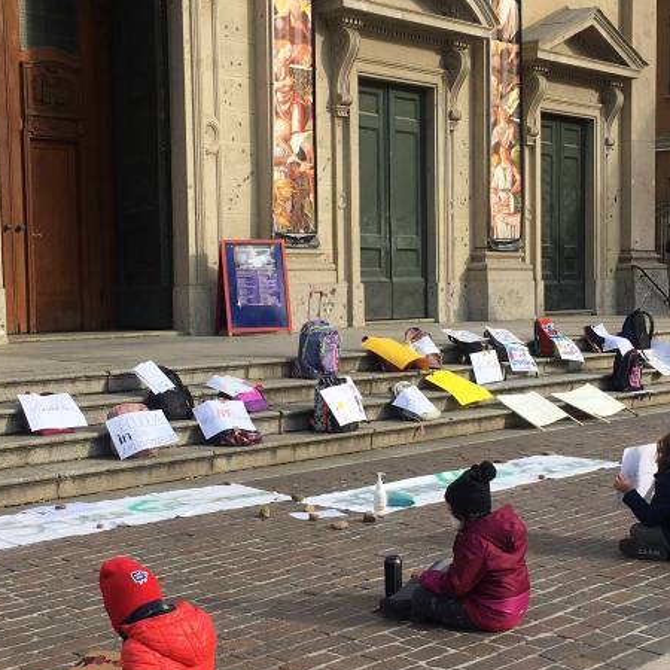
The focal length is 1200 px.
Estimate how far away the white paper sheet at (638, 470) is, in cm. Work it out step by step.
Edge pixels: (644, 443), (644, 499)
Physical size ≈ 35.6 cm
Size in the image = 499 − 443 = 56 px
Distance = focal length × physical size / size in the image = 1200 × 35.6 / 56 = 762.9 cm
